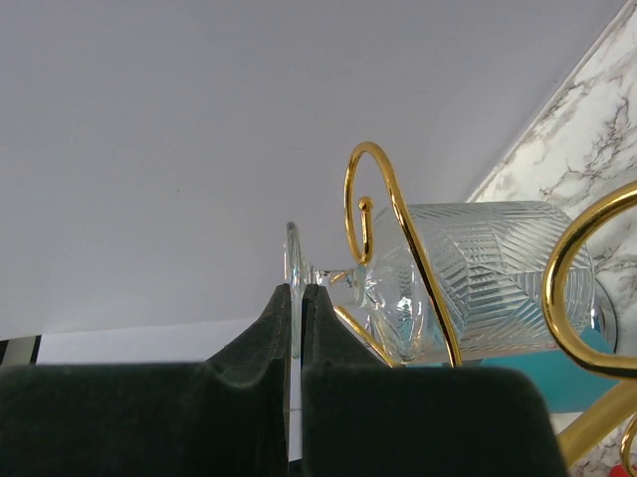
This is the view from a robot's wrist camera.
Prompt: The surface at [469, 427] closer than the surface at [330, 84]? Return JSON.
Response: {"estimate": true}

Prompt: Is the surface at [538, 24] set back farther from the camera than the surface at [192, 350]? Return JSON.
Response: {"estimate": false}

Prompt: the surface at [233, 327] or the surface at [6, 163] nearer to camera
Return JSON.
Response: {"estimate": "surface at [6, 163]"}

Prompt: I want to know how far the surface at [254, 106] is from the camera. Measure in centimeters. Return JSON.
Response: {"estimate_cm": 47.5}

